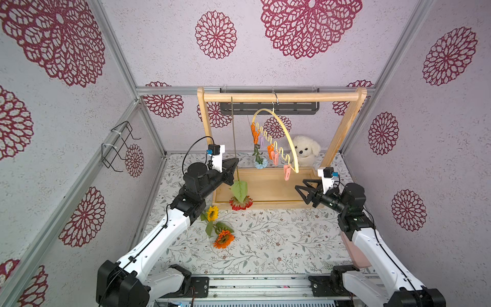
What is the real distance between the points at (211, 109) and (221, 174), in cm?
55.1
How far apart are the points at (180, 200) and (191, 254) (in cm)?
40.3
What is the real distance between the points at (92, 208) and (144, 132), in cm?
52.3
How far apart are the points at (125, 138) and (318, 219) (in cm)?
97.7
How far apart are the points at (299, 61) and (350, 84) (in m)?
0.295
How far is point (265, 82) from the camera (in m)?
0.938
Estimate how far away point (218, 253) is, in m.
0.842
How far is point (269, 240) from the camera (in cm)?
87.9
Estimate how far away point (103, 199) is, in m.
0.760
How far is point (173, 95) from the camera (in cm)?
98.5
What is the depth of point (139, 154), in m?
1.021
